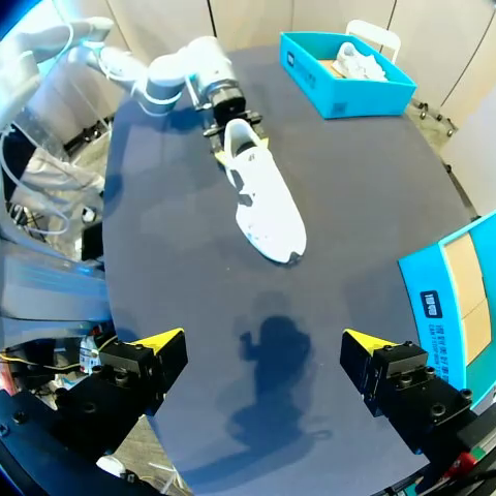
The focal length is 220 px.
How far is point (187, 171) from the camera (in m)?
0.47
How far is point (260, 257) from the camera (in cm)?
41.8
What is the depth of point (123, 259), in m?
0.43
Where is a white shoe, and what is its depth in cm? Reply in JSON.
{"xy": [269, 219], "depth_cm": 36.1}
